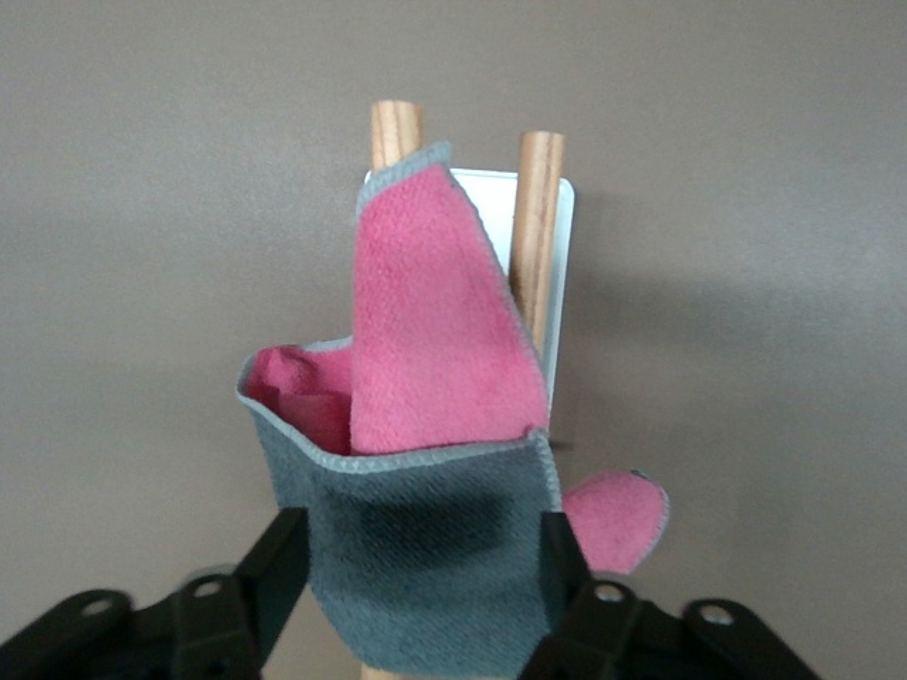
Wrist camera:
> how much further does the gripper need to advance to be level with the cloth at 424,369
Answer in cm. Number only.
0.8
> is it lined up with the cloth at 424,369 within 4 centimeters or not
no
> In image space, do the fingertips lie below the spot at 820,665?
no
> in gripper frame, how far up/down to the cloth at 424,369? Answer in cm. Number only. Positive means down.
-5.5
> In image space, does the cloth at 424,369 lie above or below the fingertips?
above
